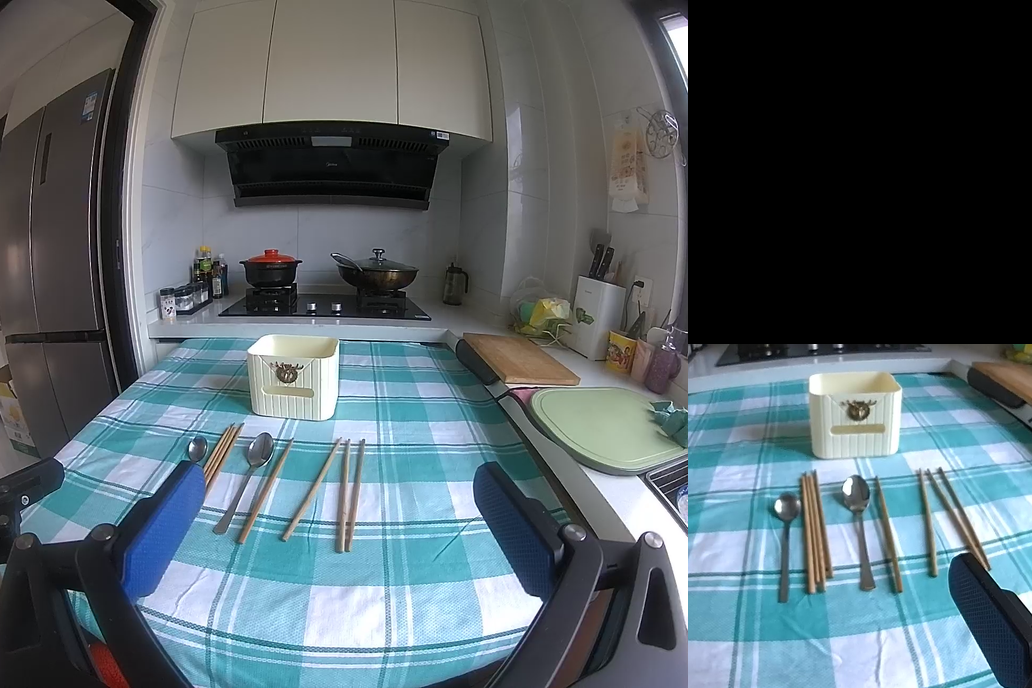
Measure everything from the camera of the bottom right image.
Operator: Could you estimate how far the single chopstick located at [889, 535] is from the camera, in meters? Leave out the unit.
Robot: 0.432
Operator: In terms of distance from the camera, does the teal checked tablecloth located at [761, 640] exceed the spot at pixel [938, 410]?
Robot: Nope
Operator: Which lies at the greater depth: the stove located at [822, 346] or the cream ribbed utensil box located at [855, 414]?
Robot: stove
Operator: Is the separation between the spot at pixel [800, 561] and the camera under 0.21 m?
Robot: Nope
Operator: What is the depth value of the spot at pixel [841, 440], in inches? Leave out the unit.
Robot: 22.0
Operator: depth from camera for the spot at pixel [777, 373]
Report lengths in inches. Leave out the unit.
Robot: 34.3
